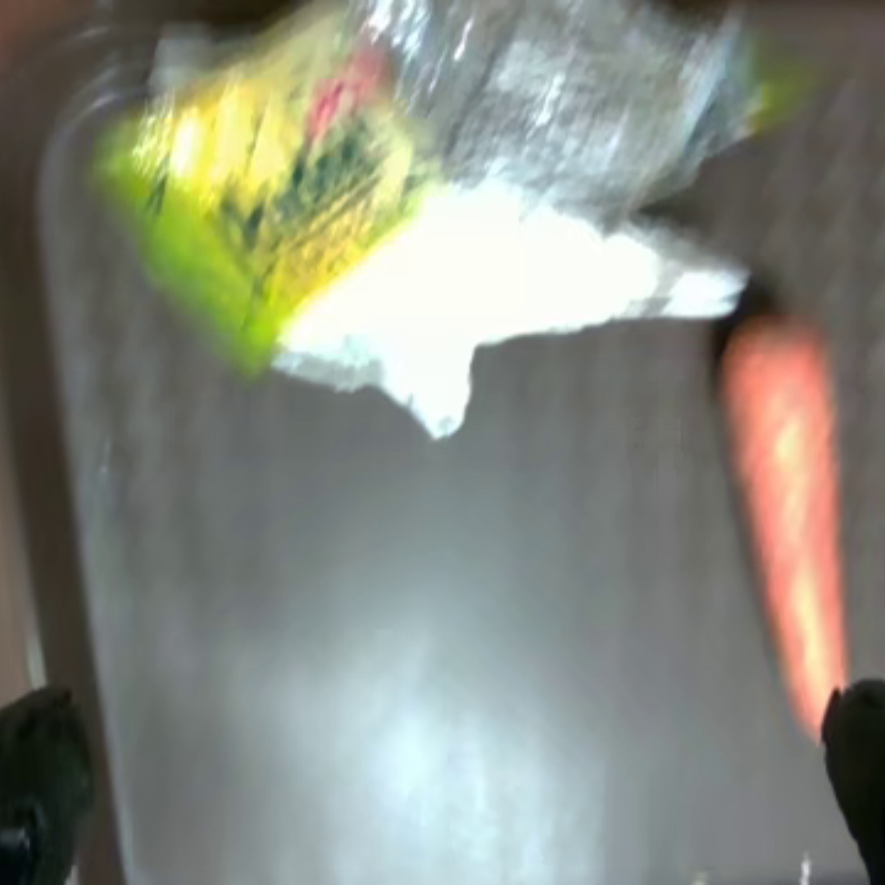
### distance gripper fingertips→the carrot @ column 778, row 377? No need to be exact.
6 inches

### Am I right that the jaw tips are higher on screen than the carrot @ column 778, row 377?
no

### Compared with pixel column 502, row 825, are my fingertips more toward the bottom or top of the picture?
top

